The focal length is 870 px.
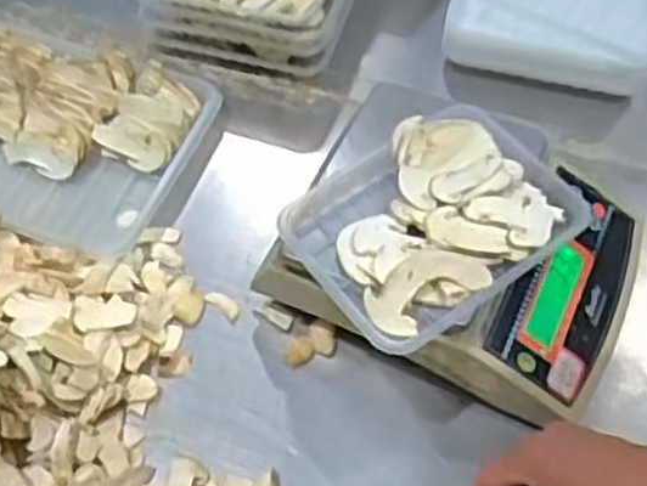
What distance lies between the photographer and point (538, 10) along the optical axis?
2.497ft

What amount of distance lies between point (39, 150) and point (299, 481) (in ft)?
1.166

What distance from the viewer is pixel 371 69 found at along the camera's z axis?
816mm

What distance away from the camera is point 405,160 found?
604 mm

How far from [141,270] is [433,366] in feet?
0.789

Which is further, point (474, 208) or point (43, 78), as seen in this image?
point (43, 78)

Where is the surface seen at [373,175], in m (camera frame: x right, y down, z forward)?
(0.035, -0.048, 0.615)

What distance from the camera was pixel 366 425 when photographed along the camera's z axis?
0.630 meters

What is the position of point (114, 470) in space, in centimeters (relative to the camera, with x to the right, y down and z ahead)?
(-14.4, 15.8, 59.9)

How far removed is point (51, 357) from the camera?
1.994ft

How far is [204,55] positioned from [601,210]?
1.254ft

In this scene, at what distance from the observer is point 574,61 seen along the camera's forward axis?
76.5 cm

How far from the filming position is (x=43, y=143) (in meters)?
0.731

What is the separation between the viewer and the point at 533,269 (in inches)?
22.67

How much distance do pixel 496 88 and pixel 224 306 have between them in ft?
1.087

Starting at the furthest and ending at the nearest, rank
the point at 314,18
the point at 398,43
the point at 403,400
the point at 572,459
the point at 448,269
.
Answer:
the point at 398,43 > the point at 314,18 > the point at 403,400 > the point at 448,269 > the point at 572,459

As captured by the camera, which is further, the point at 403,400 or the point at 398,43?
the point at 398,43

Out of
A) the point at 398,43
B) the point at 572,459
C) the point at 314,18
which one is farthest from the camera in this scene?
the point at 398,43

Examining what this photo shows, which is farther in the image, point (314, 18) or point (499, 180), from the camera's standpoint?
point (314, 18)

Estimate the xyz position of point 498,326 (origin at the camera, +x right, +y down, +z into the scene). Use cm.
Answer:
(11.6, 5.5, 58.6)

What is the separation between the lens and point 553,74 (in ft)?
2.563

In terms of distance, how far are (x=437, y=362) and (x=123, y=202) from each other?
0.292 m

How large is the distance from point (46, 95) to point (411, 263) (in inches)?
15.11
